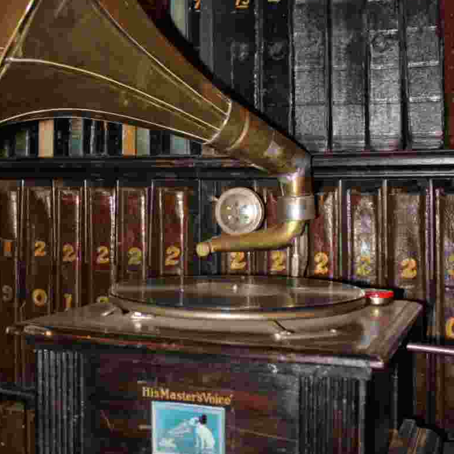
[request] how long is the turntable platter actually, not in the image
Report lengths in m. Answer in JSON.
[reply] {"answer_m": 0.29}
[request] Farther one, the leather-bound book at (x=421, y=36) or the horn bell? Answer in JSON.
[reply] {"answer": "leather-bound book"}
[request] Find the depth of the turntable platter. Report lengths in m. Answer in JSON.
[reply] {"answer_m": 1.21}
